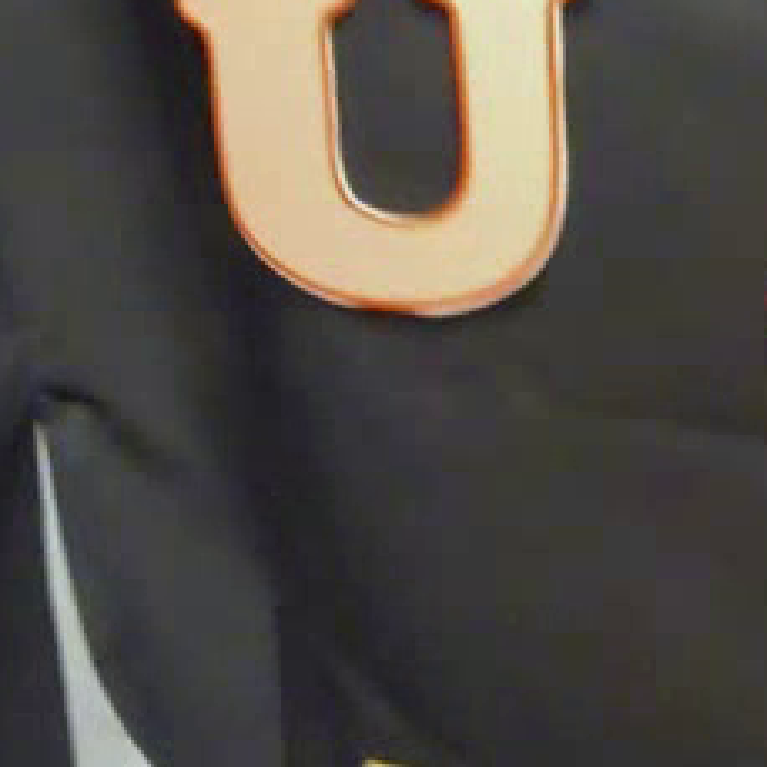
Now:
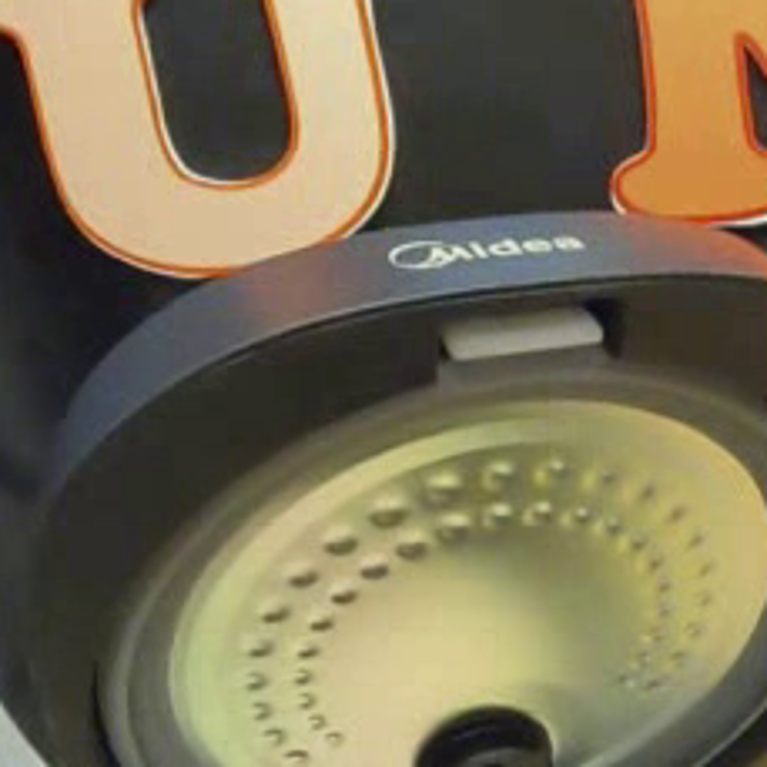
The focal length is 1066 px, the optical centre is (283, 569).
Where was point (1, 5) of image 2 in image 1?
out of view
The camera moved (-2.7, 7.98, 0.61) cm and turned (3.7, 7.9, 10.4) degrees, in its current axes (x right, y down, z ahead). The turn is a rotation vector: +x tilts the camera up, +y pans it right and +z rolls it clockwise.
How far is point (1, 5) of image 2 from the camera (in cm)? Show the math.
Match in image 1: out of view, so can't triangulate
Estimated depth ~ 72.5 cm
